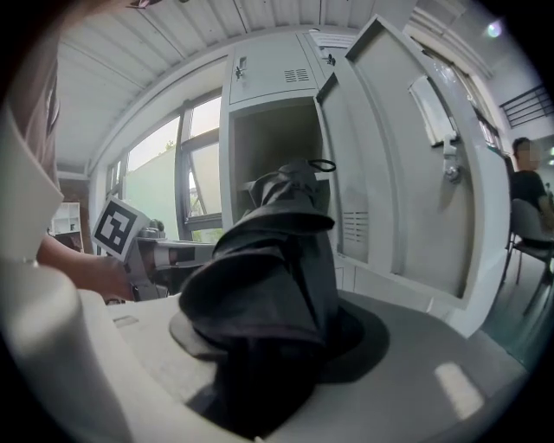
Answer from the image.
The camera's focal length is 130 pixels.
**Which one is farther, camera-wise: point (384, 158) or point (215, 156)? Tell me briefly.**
Point (215, 156) is deeper.

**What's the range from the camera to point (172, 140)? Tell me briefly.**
Approximately 111.5 centimetres.

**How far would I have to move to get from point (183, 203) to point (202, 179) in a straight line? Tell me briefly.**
Close to 32.4 centimetres.

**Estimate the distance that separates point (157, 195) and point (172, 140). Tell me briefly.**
They're about 66.0 centimetres apart.

